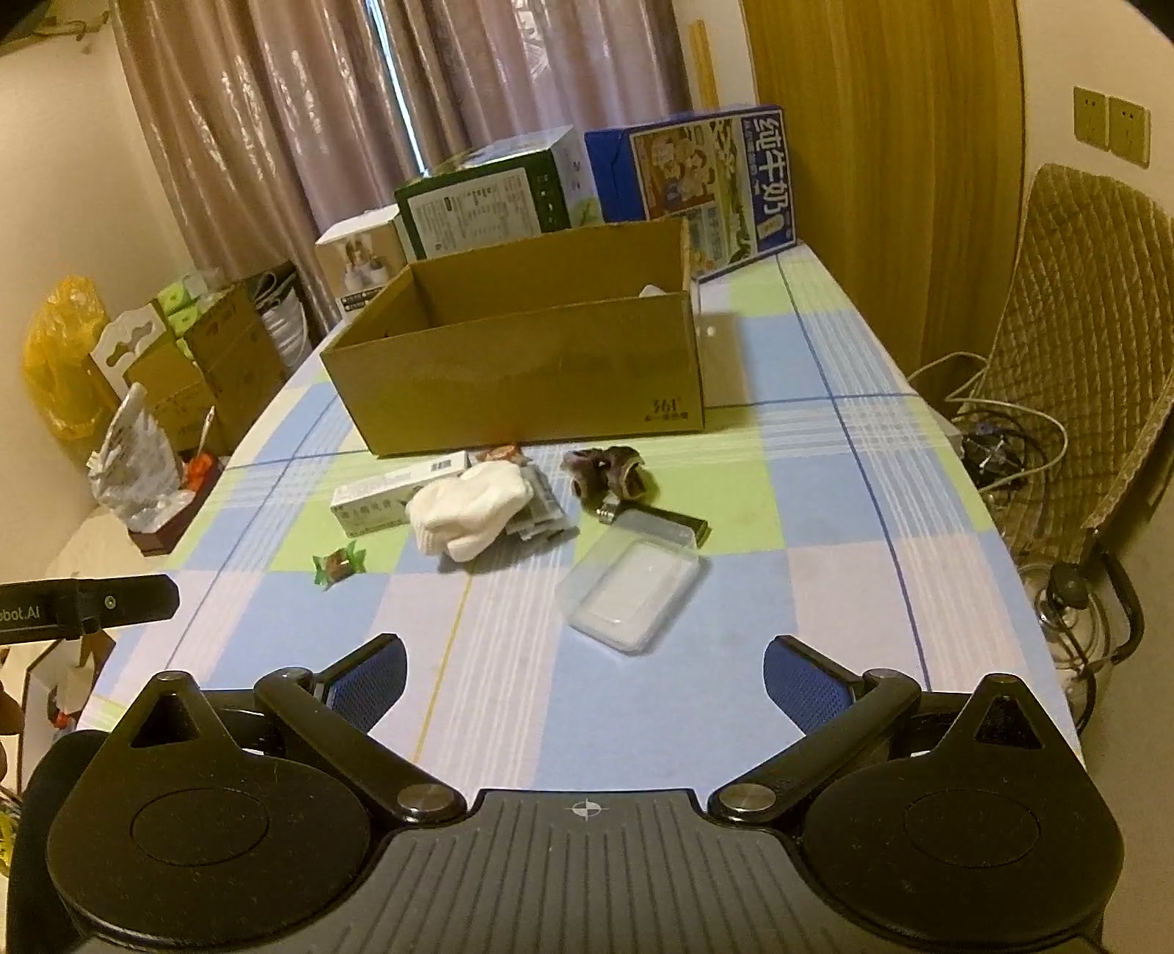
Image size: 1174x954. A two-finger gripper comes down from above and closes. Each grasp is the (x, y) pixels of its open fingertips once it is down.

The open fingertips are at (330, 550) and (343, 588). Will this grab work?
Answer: Yes

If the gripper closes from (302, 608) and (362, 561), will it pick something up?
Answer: No

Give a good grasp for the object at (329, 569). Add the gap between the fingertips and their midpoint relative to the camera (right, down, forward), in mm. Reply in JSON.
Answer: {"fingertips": [[310, 591], [369, 546]], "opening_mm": 65, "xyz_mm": [-207, 53, 430]}

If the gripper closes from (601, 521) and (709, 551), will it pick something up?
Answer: Yes

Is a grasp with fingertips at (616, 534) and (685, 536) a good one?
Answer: No

